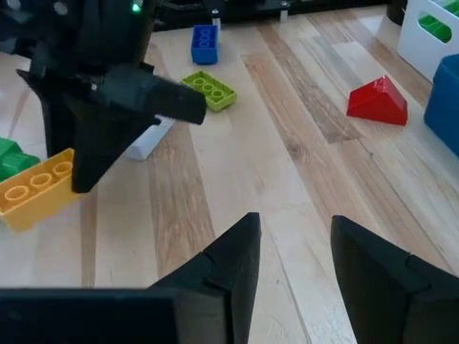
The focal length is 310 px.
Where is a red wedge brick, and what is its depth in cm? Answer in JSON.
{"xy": [379, 101], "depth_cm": 32.6}
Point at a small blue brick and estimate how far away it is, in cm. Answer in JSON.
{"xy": [204, 43], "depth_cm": 39.6}
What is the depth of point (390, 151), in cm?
31.3
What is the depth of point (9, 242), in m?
0.240
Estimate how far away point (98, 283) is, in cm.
22.1
